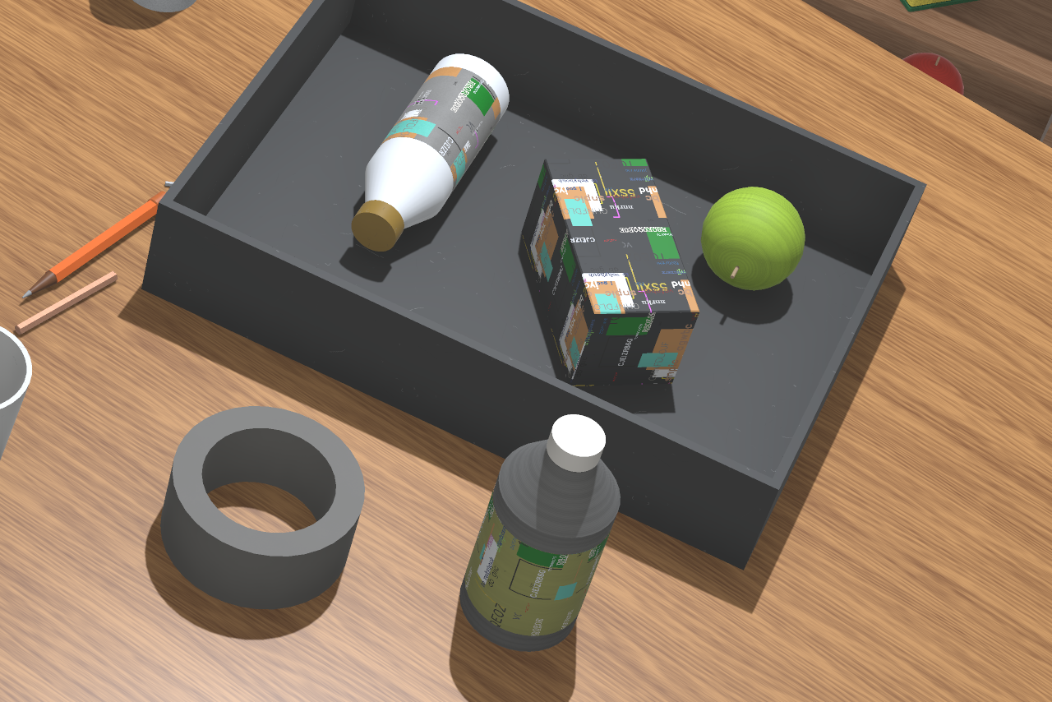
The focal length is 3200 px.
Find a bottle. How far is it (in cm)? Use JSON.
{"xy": [429, 149], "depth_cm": 198.8}
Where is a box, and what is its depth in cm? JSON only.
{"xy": [609, 272], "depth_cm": 193.0}
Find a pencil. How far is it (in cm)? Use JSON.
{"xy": [97, 245], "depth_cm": 193.4}
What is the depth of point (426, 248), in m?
2.00
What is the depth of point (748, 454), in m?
1.95
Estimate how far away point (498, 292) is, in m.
1.99
